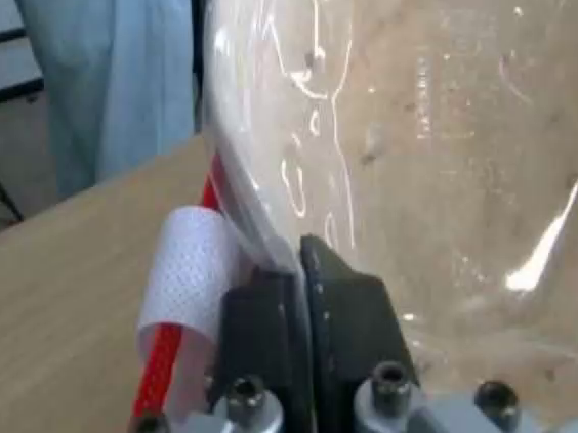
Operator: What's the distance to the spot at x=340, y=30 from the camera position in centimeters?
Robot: 19.4
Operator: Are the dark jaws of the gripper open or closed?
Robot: The gripper is closed, or nearly so.
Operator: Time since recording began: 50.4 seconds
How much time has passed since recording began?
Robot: 50.4 seconds have passed since recording began.
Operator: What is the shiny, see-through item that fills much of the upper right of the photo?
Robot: A piece of clear plastic
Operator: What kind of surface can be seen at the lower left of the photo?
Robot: A light brown wooden tabletop
